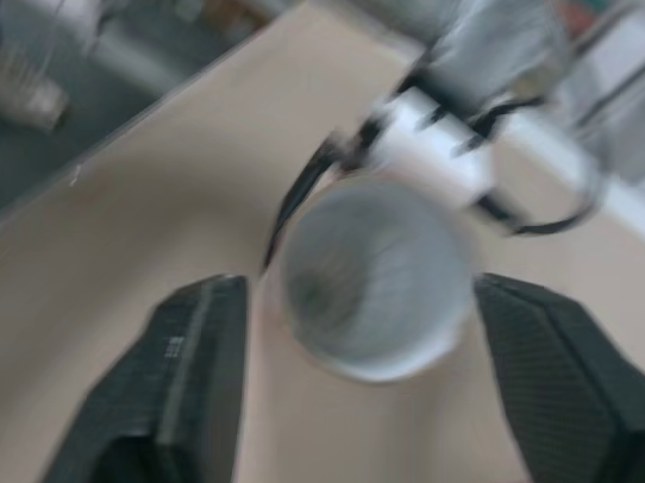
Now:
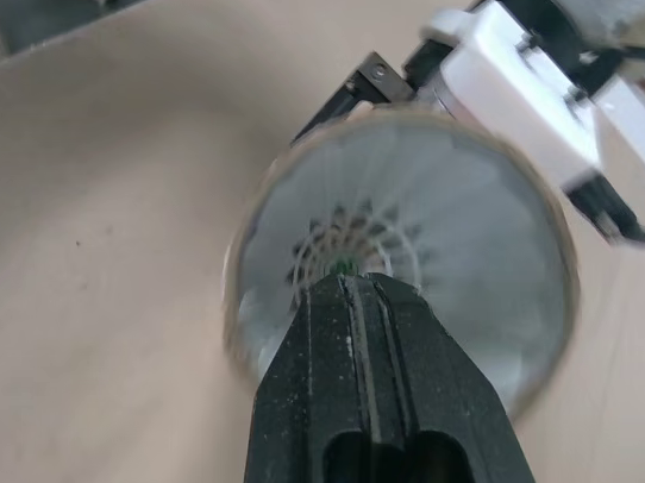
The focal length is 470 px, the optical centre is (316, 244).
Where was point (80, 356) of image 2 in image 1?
hidden
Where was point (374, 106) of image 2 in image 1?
[332, 175]
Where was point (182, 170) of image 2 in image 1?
[194, 252]
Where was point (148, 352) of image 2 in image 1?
hidden
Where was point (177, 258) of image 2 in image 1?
hidden
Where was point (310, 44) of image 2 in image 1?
[264, 135]
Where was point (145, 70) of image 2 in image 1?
[148, 182]
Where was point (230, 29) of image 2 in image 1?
[202, 137]
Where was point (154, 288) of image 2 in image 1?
hidden
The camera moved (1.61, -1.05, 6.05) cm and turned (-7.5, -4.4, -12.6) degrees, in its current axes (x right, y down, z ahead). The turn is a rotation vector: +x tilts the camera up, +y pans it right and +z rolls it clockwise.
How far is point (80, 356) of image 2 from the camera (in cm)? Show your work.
In image 1: hidden, so can't triangulate
Depth ~ 17.0 cm
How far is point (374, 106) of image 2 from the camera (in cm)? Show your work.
In image 1: (332, 175)
Lens distortion: small
Corrected for the turn = (332, 175) rotated by (7.5, 4.4, 12.6) degrees = (391, 120)
Shift in x = 391 - 374 = 17 px
Pixels from centre = 391 - 316 = 75 px
Depth = (focal length * move right - pixels from centre * move ahead) / shift = (470 * 1.61 - 75 * 6.05) / 17 = (756.7 - 453.75) / 17 = 302.95 / 17 = 17.8 cm
